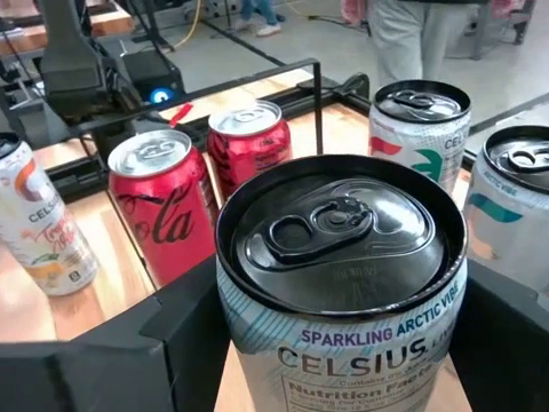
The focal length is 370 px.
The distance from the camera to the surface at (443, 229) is 3.2 inches.
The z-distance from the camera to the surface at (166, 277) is 11.4 inches.
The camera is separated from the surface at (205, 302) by 3.0 inches.
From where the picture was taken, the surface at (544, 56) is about 109.7 inches away.
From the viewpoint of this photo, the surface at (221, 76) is 120.1 inches away.
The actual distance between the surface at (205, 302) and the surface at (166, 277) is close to 8.9 inches.
